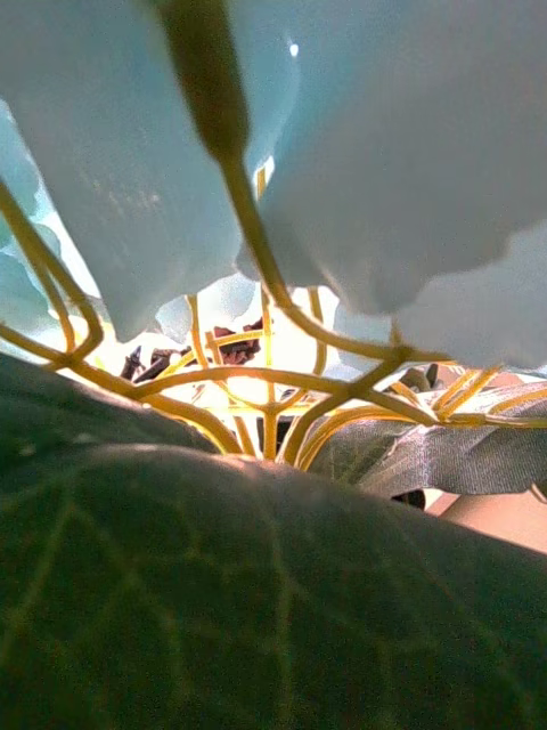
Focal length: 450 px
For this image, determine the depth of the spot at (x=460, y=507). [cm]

Roughly 59.8cm.

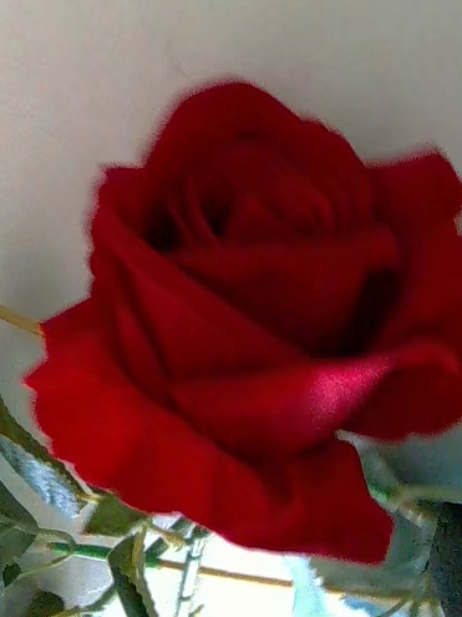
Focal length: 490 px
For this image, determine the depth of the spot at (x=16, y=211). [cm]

Roughly 13.5cm.

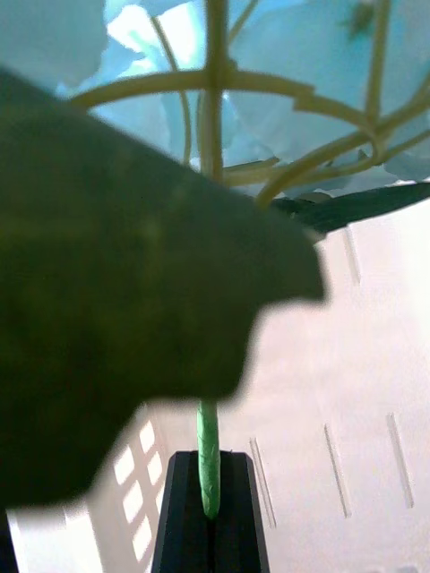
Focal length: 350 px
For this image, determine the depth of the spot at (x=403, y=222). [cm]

Roughly 26.0cm.

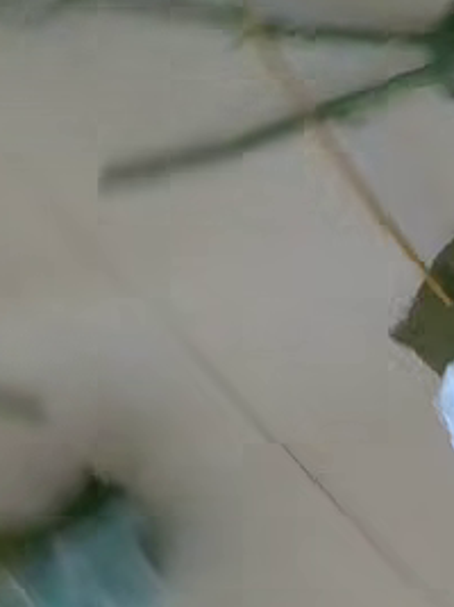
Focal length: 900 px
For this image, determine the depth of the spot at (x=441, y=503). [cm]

Roughly 37.1cm.

